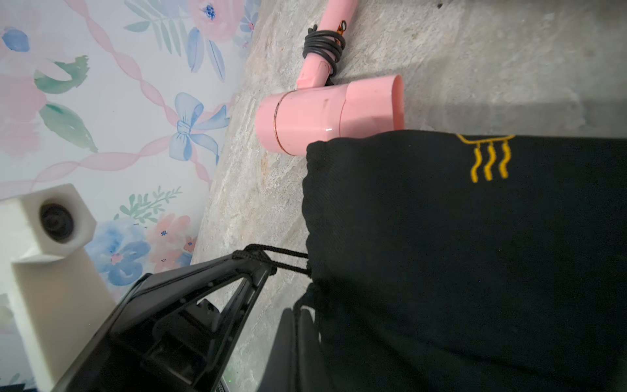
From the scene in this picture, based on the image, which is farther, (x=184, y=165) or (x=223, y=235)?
(x=184, y=165)

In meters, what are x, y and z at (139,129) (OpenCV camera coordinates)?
(-0.345, -0.133, 0.473)

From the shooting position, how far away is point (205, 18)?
500 millimetres

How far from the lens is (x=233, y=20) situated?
1.746ft

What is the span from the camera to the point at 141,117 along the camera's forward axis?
1.547ft

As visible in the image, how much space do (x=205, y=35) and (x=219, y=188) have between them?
0.331 metres

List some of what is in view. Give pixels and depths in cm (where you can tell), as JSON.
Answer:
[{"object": "pink hair dryer", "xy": [315, 115], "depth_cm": 20.1}, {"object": "black pouch", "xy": [441, 254]}]

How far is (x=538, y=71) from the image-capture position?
14.0 centimetres

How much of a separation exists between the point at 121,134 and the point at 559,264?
0.617m

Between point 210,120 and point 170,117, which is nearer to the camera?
point 170,117

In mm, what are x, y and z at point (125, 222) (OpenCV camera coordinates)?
(-395, 56, 499)

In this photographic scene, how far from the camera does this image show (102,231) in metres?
0.478

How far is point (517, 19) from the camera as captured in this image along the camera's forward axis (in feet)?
0.503

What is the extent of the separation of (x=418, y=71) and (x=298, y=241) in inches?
8.03

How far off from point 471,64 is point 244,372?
0.403 meters

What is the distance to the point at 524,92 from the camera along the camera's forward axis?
14.3 centimetres

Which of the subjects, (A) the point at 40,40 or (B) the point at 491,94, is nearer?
(B) the point at 491,94

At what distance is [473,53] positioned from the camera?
16.9cm
